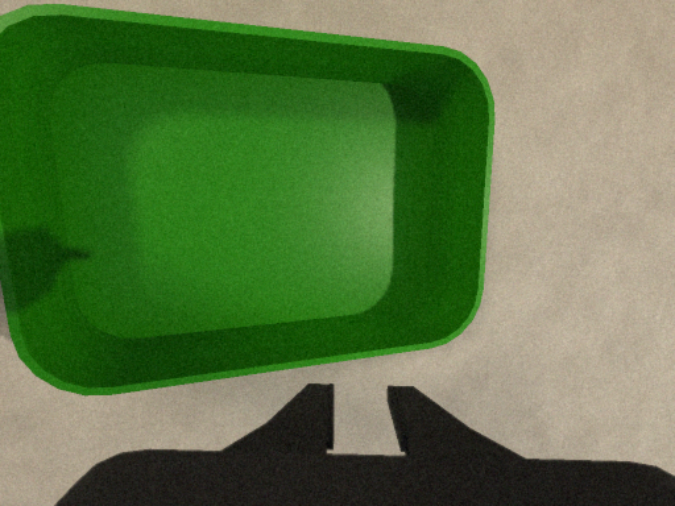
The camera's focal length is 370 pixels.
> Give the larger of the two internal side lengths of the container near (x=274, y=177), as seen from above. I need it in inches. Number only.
13.1
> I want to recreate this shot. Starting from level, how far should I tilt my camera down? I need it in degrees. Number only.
71
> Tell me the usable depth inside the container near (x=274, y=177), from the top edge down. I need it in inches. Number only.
3.4
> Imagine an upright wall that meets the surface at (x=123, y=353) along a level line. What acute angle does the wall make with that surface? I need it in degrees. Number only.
0
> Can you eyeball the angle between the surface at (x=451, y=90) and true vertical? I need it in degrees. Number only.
0
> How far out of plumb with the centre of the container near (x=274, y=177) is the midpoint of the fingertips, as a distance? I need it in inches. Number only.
1.9
